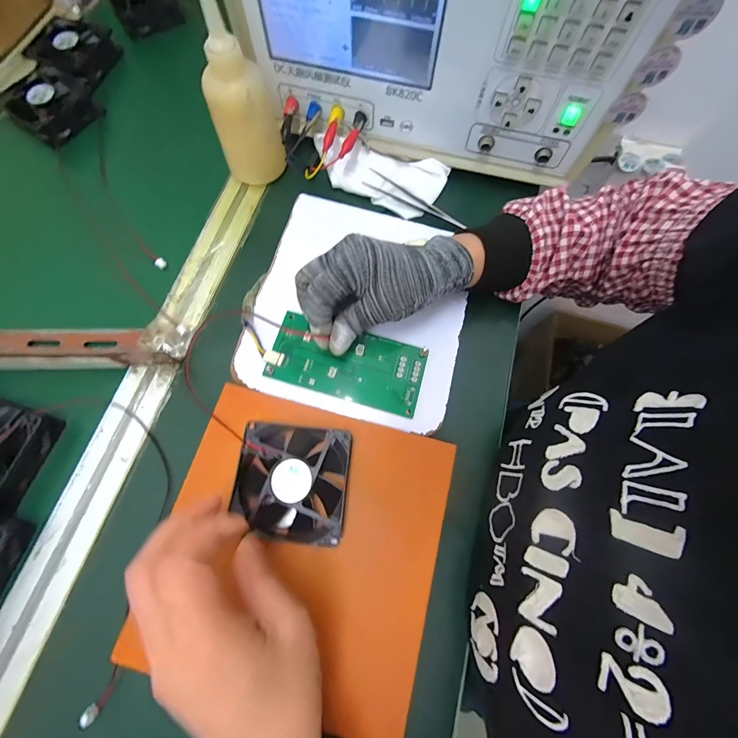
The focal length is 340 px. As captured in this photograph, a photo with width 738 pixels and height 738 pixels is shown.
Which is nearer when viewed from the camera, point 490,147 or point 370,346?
point 370,346

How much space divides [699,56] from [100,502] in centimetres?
74.1

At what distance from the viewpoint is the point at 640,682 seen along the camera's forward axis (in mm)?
145

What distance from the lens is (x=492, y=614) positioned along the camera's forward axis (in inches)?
8.46

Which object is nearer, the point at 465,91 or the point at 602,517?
the point at 602,517

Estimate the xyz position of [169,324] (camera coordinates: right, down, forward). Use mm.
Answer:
(-187, -42, 318)

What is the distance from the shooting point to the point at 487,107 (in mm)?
318

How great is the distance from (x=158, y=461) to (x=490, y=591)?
27.8 cm

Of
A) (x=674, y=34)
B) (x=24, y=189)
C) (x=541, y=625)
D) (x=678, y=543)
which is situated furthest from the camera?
(x=24, y=189)

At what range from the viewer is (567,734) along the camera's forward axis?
0.532 feet

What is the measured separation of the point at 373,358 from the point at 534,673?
0.227 m

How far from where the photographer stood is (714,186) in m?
0.251

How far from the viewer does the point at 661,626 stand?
0.155 metres

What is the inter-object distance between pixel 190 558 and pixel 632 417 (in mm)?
253

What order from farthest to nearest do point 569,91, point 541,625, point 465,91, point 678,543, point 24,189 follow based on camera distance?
point 24,189, point 465,91, point 569,91, point 541,625, point 678,543

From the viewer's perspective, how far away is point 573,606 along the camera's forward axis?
0.582ft

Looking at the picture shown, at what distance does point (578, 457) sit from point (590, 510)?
0.031m

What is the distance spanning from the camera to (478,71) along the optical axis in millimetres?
316

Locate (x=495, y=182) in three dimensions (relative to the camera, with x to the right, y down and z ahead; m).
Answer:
(0.140, -0.206, 0.375)

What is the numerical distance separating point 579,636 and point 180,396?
1.082 feet

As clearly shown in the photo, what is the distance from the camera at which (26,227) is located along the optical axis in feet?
1.430

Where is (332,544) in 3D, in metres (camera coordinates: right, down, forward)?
(-0.025, 0.121, 0.233)
